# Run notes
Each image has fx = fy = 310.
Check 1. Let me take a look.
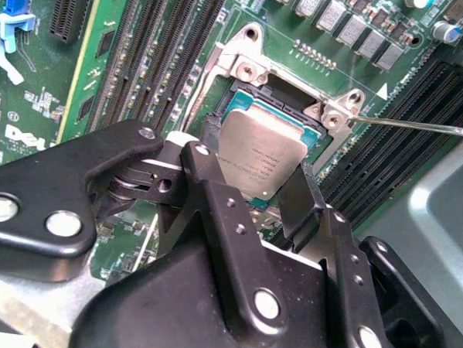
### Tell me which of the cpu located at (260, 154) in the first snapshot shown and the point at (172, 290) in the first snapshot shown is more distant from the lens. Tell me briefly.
I think the cpu located at (260, 154) in the first snapshot shown.

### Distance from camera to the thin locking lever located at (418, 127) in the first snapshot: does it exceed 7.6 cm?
yes

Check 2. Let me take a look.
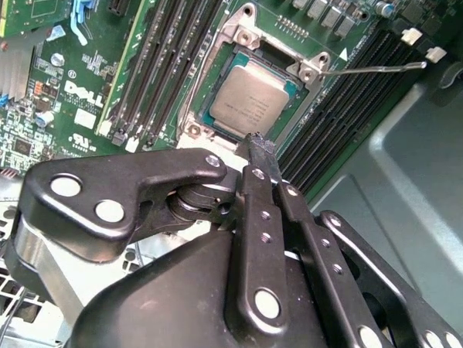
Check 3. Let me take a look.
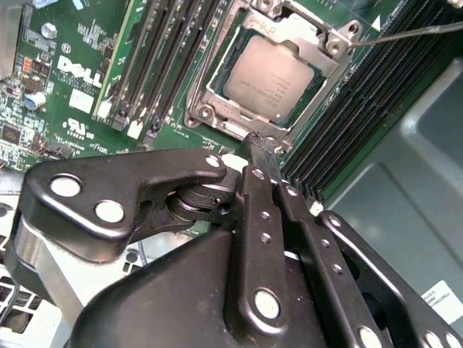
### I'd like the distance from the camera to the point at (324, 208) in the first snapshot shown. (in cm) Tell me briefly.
Looks like 12.1 cm.

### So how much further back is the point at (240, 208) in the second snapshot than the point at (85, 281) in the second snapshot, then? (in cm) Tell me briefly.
The point at (240, 208) in the second snapshot sits 3.2 cm further back.

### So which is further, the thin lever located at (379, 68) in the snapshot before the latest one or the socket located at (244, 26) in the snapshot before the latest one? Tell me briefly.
the socket

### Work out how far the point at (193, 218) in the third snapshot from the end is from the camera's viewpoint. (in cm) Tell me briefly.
Around 8.7 cm.

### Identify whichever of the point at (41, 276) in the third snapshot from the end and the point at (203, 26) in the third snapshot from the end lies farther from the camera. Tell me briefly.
It would be the point at (203, 26) in the third snapshot from the end.

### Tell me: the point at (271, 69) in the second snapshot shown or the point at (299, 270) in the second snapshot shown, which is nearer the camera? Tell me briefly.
The point at (299, 270) in the second snapshot shown.

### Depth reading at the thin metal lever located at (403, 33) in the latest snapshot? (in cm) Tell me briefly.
About 13.7 cm from the camera.

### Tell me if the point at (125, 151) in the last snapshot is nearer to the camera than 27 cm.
yes

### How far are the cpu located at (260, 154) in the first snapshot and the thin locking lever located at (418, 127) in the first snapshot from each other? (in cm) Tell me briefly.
I get 6.7 cm.

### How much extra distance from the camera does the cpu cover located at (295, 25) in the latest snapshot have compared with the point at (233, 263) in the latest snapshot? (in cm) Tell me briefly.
By about 8.3 cm.

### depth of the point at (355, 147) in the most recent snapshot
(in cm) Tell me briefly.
20.9 cm.

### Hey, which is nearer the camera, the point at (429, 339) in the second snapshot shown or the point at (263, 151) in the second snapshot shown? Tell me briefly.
Pretty sure it's the point at (429, 339) in the second snapshot shown.

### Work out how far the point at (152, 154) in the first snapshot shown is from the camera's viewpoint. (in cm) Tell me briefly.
10.2 cm, roughly.

